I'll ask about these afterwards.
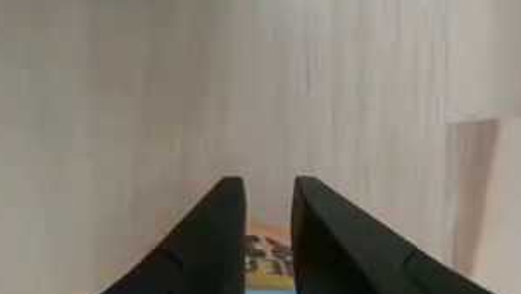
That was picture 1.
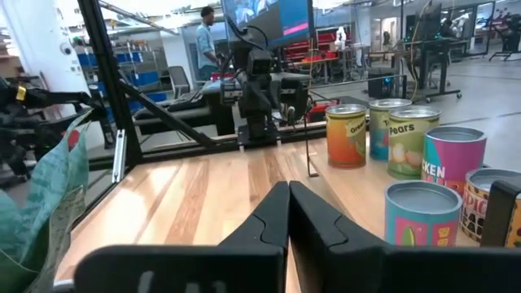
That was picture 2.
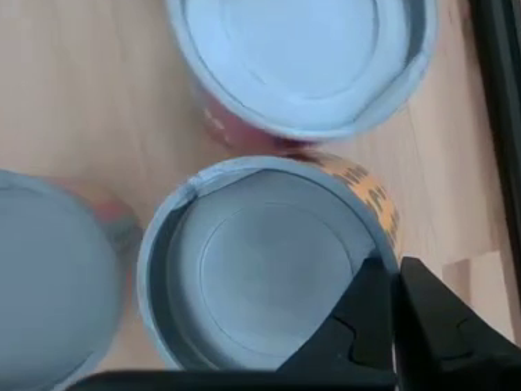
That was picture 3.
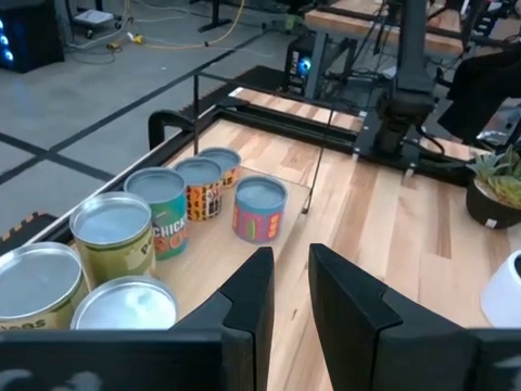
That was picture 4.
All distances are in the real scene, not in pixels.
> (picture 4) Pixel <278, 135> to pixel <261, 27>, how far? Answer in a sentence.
My estimate is 190.2 inches.
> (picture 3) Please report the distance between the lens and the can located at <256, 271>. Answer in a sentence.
The can located at <256, 271> sits about 4.6 inches away.
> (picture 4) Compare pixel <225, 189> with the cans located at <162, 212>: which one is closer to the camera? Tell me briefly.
Going with the cans located at <162, 212>.
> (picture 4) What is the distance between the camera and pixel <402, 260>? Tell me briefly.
Roughly 19.9 inches.
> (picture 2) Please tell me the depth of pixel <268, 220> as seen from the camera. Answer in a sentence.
Pixel <268, 220> sits about 2.8 inches away.
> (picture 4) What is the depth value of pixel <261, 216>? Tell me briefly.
Maybe 16.2 inches.
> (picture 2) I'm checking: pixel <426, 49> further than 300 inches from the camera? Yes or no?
No.
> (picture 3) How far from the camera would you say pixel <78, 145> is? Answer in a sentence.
I'd estimate 7.6 inches.
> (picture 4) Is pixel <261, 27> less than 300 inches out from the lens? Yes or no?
Yes.
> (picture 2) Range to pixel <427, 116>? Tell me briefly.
Roughly 14.3 inches from the viewpoint.
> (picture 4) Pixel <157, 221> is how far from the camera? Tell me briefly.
About 14.3 inches.
